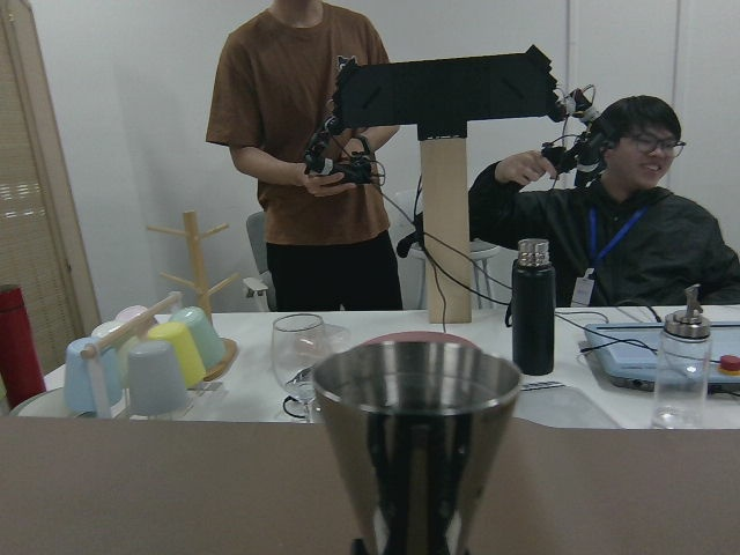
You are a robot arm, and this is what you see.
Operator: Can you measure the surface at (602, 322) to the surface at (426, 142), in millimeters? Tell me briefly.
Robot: Straight-line distance, the surface at (602, 322) to the surface at (426, 142): 526mm.
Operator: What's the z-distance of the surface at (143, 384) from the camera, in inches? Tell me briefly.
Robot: From the lens, the surface at (143, 384) is about 27.1in away.
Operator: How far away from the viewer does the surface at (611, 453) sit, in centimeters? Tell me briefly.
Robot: The surface at (611, 453) sits 51.2cm from the camera.
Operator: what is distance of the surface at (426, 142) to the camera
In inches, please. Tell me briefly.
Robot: The camera is separated from the surface at (426, 142) by 42.9in.
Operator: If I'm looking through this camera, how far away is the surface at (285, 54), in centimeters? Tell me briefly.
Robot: The surface at (285, 54) has a depth from the camera of 138.2cm.
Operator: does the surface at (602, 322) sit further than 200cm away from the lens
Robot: nope
